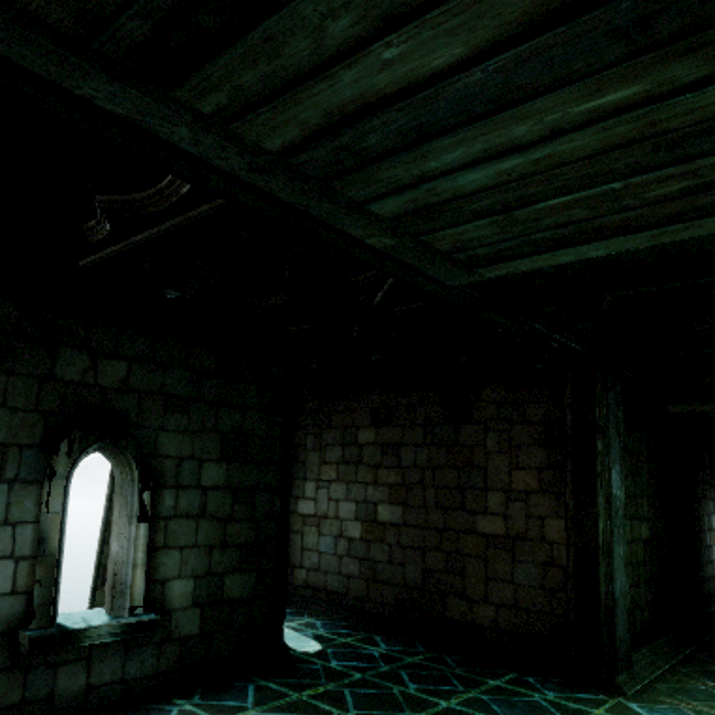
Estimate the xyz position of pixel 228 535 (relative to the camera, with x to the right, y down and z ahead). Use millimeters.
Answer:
(-1696, 2314, 7484)

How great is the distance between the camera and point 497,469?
999 centimetres

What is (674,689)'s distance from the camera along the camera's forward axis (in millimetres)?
8590

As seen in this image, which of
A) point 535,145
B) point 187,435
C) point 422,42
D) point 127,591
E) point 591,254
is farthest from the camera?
point 187,435

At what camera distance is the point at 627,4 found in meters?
2.54

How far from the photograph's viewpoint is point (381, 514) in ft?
36.4

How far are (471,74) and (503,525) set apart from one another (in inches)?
319

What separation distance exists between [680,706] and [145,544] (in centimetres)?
685

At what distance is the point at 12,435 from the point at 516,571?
24.6 feet

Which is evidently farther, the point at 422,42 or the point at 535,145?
the point at 535,145

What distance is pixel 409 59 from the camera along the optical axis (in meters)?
2.77

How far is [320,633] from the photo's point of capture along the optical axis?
9864 millimetres

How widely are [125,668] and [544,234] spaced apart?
5948mm

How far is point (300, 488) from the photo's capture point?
12361mm

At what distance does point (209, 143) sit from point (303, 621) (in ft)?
30.4

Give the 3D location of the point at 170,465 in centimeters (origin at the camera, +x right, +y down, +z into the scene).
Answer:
(-227, 131, 688)

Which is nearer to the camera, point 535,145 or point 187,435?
point 535,145

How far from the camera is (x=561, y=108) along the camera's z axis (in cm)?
316

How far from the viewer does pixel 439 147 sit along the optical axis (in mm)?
3473

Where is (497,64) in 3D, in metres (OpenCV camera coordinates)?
(0.58, -1.26, 2.83)

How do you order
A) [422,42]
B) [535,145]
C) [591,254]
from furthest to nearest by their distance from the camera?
[591,254], [535,145], [422,42]

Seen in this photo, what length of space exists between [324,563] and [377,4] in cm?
1070
